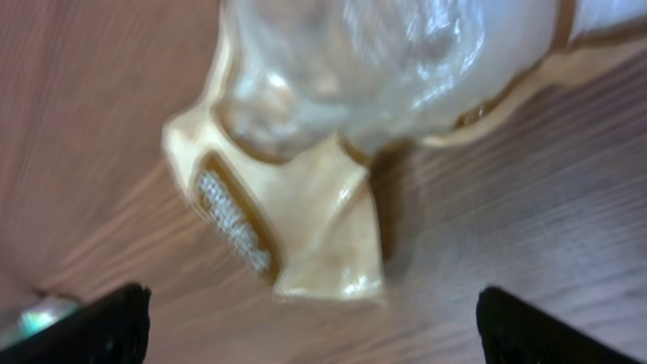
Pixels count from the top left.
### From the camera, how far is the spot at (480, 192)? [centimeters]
around 14.2 cm

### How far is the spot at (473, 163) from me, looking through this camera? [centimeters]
around 14.0 cm

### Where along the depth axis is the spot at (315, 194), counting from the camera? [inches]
around 4.7 in

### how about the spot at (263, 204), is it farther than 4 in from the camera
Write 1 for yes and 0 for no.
1

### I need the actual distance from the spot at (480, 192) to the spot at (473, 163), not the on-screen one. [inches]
around 0.5 in

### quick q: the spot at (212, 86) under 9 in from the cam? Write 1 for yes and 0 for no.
1

